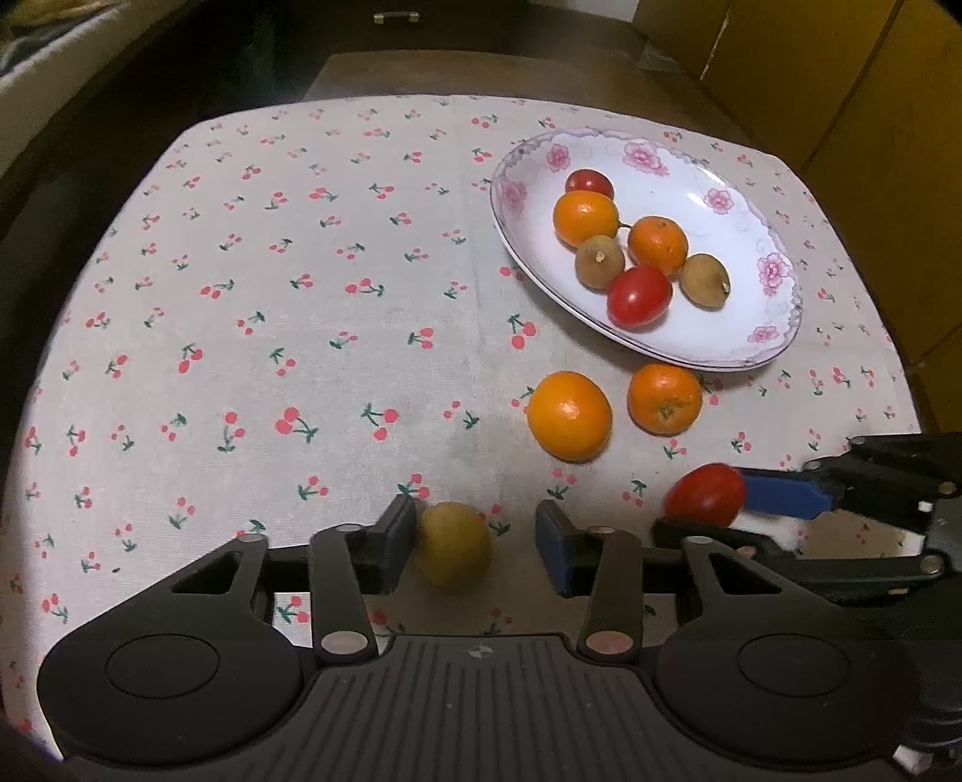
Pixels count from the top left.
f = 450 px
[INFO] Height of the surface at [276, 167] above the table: 0.0 inches
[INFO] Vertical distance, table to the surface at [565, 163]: 0.8 inches
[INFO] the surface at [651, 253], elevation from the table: 1.0 inches
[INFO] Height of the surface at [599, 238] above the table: 1.3 inches
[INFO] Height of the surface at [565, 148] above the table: 1.1 inches
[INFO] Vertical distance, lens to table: 6.8 inches
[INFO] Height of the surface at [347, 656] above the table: 4.1 inches
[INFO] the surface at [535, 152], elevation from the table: 1.2 inches
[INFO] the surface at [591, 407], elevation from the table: 1.1 inches
